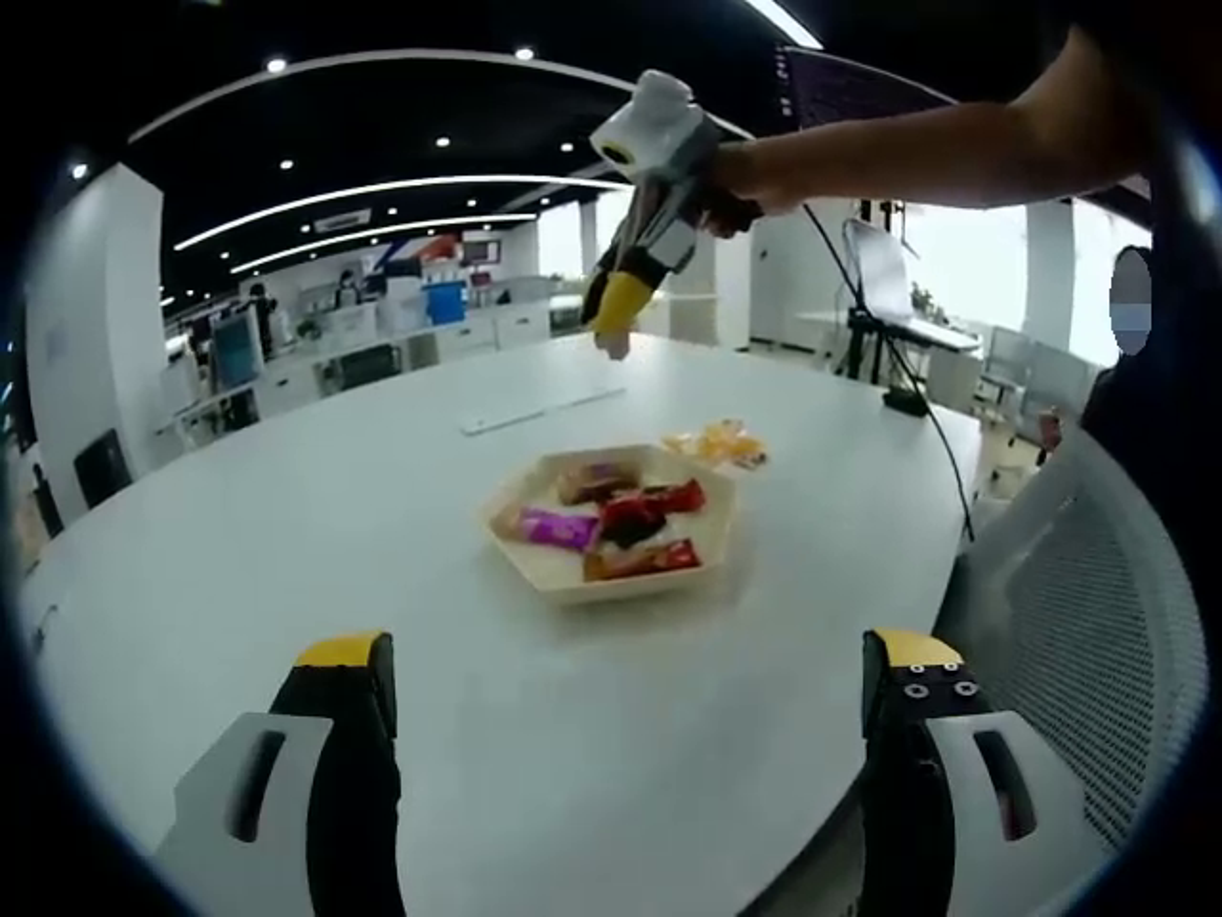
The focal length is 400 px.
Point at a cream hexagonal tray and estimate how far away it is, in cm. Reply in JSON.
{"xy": [548, 568], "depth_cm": 29.6}
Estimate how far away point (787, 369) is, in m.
0.858
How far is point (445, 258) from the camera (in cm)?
522.9
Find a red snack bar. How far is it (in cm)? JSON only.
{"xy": [676, 554], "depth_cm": 28.7}
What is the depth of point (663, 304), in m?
3.289
